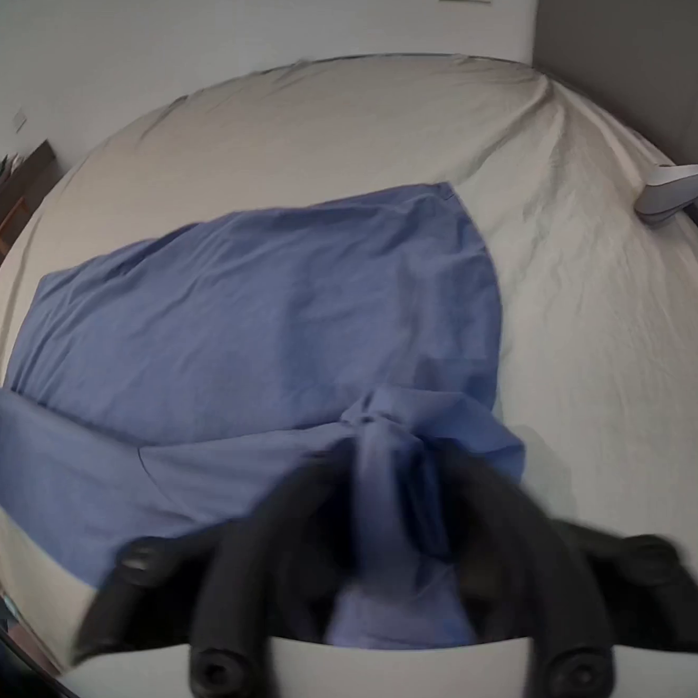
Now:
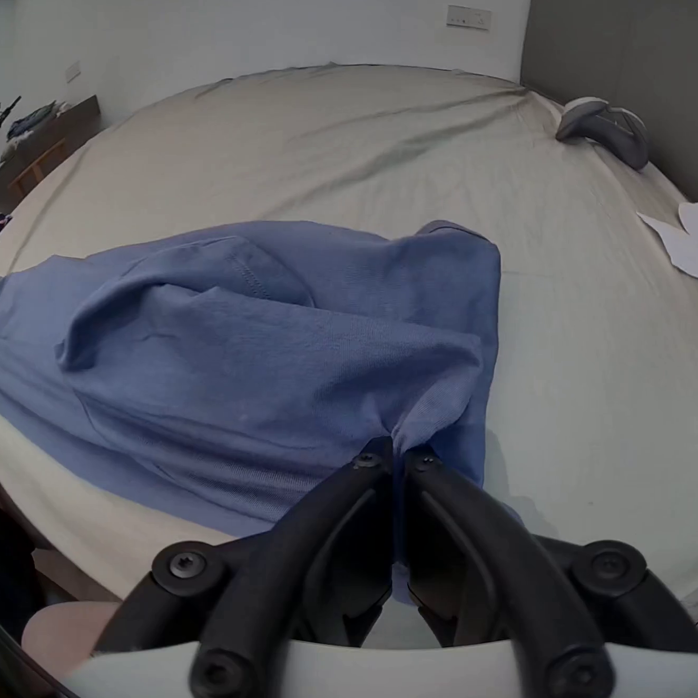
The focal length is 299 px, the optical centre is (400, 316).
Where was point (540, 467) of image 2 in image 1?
out of view
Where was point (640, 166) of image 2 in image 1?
out of view
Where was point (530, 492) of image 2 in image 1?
out of view
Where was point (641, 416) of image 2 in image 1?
out of view
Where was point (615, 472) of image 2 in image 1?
out of view
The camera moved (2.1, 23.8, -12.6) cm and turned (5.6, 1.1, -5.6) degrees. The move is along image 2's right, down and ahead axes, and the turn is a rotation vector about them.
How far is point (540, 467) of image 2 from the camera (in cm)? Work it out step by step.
Same point in image 1: out of view, so can't triangulate
Depth ≈ 11.2 cm
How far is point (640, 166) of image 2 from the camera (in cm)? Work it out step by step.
Same point in image 1: out of view, so can't triangulate
Depth ≈ 36.5 cm
